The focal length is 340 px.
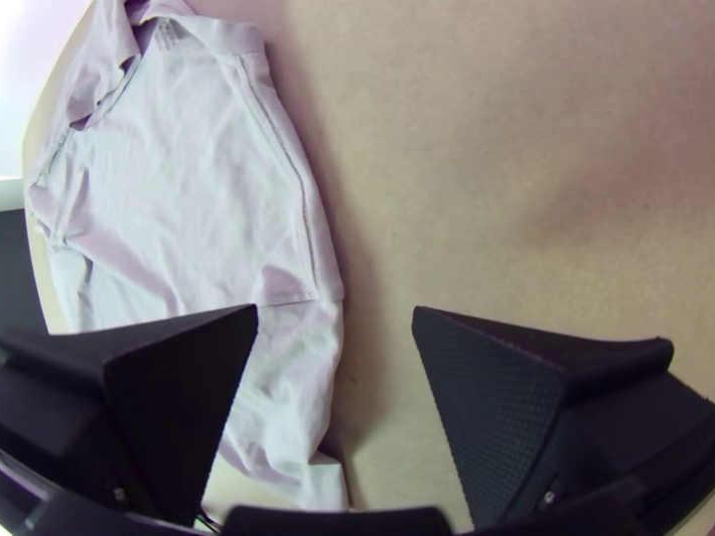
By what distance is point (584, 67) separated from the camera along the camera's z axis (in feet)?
0.313

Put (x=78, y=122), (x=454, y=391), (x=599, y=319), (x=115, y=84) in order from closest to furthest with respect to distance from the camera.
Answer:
(x=454, y=391) < (x=599, y=319) < (x=115, y=84) < (x=78, y=122)

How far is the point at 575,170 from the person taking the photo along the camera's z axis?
0.359 ft

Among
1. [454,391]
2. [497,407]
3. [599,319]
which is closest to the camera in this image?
[497,407]

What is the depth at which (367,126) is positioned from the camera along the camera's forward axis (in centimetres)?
14.2

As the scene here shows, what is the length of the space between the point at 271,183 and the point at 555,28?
0.157 m

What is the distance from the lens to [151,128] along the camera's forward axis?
21.2cm

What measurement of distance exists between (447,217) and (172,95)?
0.672ft

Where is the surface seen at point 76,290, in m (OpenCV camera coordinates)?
(-0.404, 0.048, 0.373)

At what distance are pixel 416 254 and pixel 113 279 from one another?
0.314 metres

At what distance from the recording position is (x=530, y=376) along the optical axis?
0.058m

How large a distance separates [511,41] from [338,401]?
0.200 metres

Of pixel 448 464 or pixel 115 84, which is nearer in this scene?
pixel 448 464

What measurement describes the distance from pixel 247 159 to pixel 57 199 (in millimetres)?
427

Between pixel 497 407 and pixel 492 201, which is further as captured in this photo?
pixel 492 201

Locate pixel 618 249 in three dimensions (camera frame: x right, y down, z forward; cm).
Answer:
(10.6, -0.4, 10.8)

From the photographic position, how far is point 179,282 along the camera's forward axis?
0.230m

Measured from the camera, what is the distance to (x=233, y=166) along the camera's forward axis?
181 mm

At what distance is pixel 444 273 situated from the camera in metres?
0.144

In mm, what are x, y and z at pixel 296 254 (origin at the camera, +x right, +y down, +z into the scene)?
(-31, -7, 173)

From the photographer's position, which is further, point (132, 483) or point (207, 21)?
point (207, 21)

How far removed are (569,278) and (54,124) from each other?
0.647 metres

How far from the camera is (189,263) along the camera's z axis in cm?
21.9
